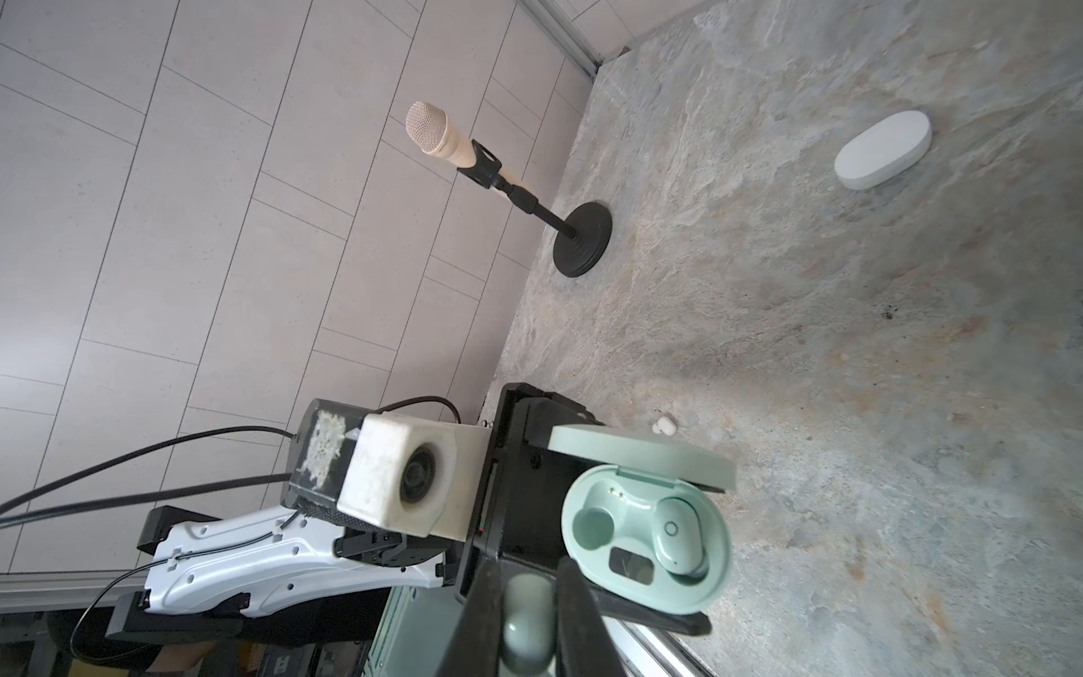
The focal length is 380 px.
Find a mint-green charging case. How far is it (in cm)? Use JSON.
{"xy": [615, 495], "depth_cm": 12.4}
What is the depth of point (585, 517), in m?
0.13
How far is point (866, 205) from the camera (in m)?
0.34
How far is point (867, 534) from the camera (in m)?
0.28
